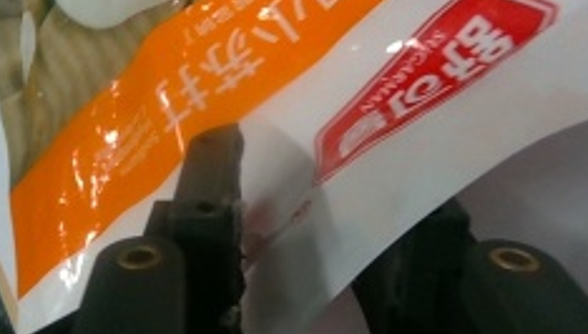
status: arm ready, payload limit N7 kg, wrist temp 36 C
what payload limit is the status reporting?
The reported payload limit is N7 kg.
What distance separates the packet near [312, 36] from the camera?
12.2 cm
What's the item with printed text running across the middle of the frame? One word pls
Packet
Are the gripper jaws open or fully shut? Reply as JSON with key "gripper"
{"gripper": "open"}
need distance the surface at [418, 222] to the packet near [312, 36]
5.9 cm
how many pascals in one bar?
One bar is 100,000 pascals.
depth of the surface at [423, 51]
10.4 cm
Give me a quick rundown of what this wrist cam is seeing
A shiny plastic food packet, white with an orange band and a red logo panel, fills much of the view and looks upside down. Two black gripper fingers with brass-coloured round fittings come up from the bottom edge. Some of the pale brown contents show at the top left.
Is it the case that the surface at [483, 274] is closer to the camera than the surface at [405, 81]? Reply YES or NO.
YES
